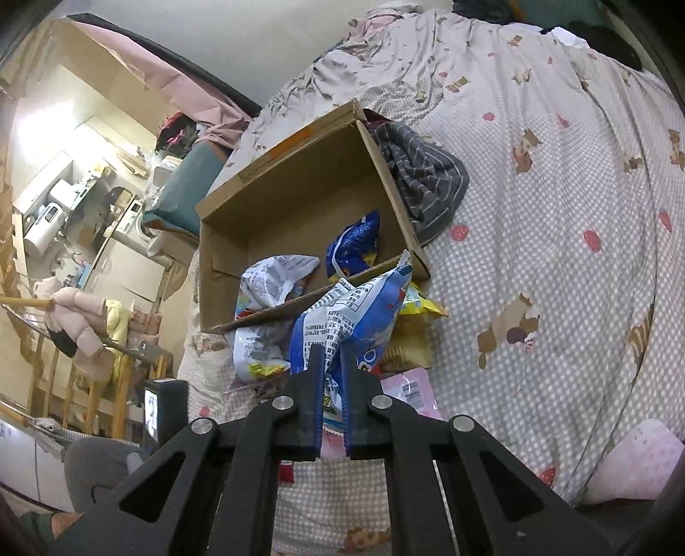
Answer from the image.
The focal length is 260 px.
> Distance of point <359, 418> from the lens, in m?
It's about 0.073 metres away.
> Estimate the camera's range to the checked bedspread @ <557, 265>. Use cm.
Around 17.1 centimetres.
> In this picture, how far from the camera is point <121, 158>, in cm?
Point <121, 158> sits about 210.2 centimetres away.
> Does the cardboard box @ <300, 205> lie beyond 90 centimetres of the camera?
no
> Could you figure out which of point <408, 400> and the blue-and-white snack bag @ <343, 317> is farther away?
Point <408, 400> is farther.
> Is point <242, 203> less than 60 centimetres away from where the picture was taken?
yes
